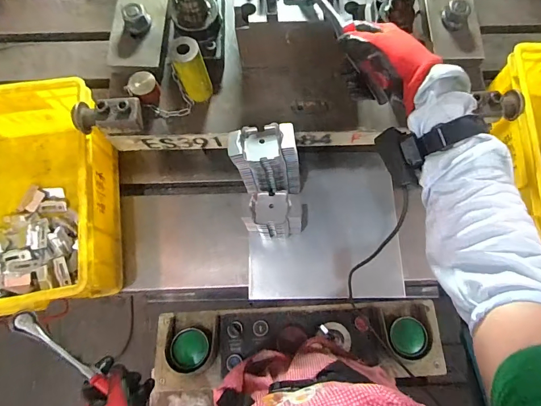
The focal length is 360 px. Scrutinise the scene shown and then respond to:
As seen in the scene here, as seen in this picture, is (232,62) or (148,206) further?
(148,206)

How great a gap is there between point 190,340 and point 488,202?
0.562 meters

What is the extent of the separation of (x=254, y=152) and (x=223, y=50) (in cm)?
20.3

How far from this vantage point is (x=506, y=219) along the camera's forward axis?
32.1cm

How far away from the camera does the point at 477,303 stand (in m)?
0.316

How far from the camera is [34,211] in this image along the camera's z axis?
2.127 ft

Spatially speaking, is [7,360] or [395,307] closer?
[395,307]

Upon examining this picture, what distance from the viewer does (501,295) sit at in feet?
0.979

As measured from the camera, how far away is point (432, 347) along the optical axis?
26.87 inches

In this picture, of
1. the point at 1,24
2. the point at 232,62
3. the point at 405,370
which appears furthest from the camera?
the point at 1,24

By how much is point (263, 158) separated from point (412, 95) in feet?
0.671

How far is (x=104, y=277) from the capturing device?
59.8 centimetres

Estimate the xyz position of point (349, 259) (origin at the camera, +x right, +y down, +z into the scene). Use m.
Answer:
(0.141, 0.099, 0.624)

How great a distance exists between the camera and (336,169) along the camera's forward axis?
651 millimetres

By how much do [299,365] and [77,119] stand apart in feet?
1.542

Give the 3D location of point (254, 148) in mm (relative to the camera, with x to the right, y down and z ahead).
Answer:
(-20, -75, 501)

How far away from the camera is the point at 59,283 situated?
0.576 meters

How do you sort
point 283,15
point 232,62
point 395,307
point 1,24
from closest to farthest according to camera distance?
1. point 283,15
2. point 232,62
3. point 395,307
4. point 1,24

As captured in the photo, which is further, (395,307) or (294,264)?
(395,307)

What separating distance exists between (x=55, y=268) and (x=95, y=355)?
47.81 inches

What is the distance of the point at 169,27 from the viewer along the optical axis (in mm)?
589

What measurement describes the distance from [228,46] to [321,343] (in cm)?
52.1

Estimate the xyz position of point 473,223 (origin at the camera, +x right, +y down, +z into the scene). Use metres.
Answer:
(0.197, 0.020, 0.335)
